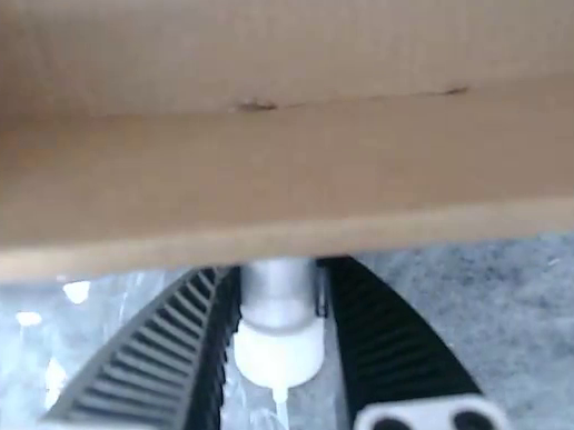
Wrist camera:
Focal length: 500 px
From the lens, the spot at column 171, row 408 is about 84 mm away.
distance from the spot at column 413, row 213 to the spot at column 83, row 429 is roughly 58 mm
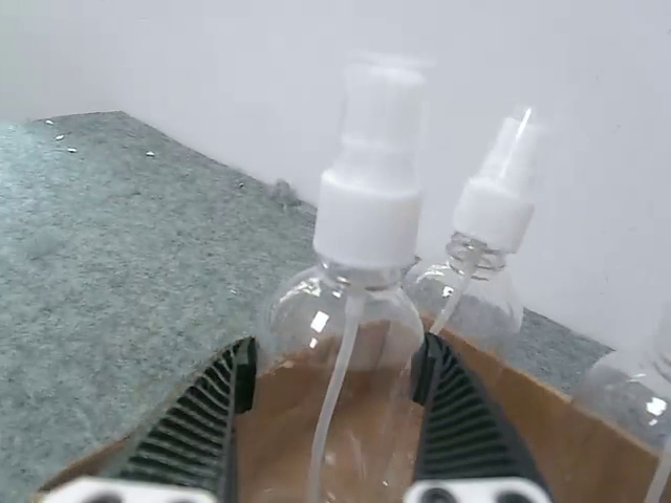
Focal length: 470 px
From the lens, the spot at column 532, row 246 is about 330 mm away.
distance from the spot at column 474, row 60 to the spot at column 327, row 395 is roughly 279 mm
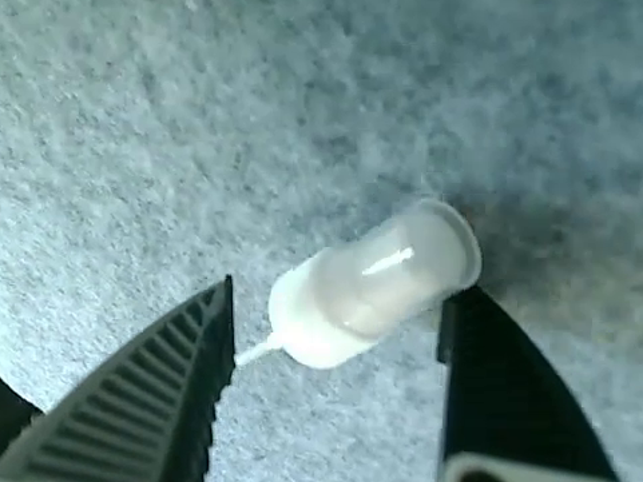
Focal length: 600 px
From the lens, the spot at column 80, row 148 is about 178 mm away.
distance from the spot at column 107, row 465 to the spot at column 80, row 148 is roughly 120 mm
